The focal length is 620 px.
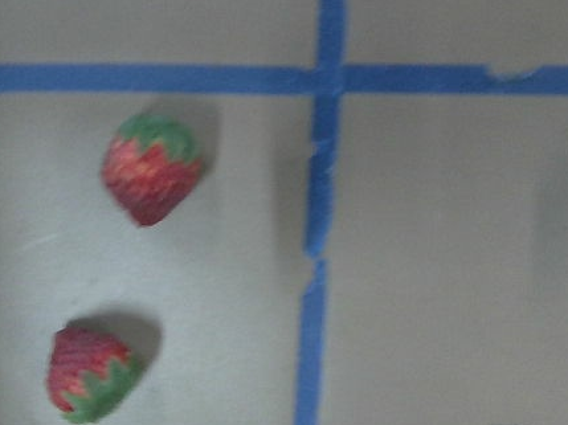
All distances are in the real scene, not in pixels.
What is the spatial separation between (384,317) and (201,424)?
0.273 feet

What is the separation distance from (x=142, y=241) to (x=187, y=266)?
1.9 centimetres

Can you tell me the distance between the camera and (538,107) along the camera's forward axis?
21.5cm

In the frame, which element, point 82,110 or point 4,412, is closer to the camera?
point 82,110

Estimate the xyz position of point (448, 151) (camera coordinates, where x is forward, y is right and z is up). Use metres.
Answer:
(0.218, 0.057, 0.021)

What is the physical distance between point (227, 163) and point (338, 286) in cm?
6.1

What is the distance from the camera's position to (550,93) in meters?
0.214

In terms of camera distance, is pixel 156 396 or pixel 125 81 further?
pixel 156 396

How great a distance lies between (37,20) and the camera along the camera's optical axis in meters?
0.212

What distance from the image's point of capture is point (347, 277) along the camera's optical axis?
0.744ft

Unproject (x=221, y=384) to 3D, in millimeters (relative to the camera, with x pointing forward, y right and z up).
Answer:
(236, -24, -67)

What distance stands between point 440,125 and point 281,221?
0.212 feet

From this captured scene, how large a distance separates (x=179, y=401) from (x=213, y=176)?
90 mm

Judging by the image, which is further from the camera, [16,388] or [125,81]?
[16,388]

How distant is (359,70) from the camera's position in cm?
21.3

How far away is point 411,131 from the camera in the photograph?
217 mm

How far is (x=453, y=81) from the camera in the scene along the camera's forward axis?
214 mm

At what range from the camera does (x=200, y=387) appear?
0.775 ft

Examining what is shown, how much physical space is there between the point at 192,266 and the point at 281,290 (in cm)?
3.4

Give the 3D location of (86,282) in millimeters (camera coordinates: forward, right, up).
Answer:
(230, -75, -27)

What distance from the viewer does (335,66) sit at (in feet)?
0.699
